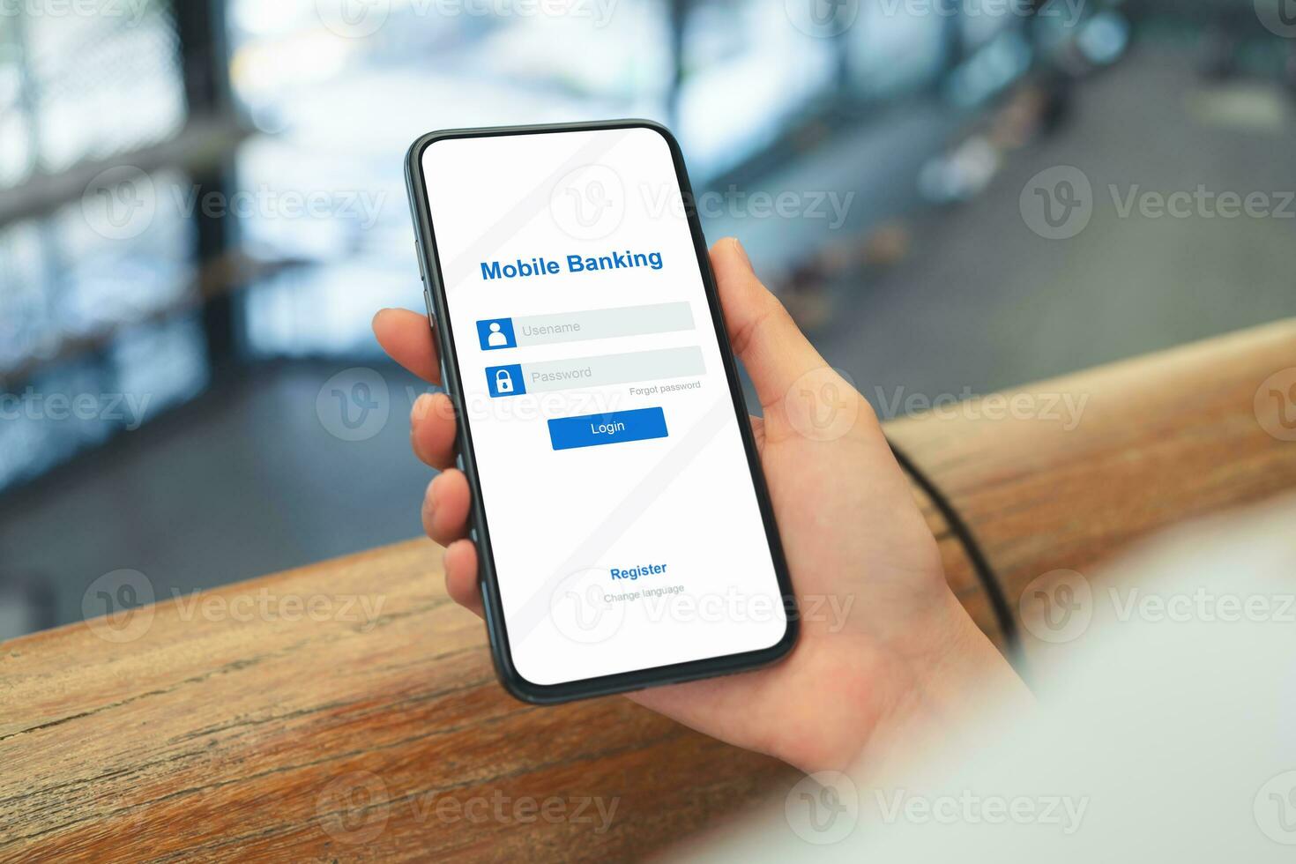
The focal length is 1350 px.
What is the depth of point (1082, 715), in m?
0.210
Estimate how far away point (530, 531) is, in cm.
34.9
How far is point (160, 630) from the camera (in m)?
0.326
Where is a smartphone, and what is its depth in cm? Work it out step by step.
Location: (598, 411)
Edges: (525, 126), (665, 681)
Apparent span = √((665 − 525)² + (681 − 126)²) = 572 px
Actual span ≈ 15.5 cm
Depth = focal length × actual span / apparent span = 1350 × 15.5 / 572 = 36.6 cm
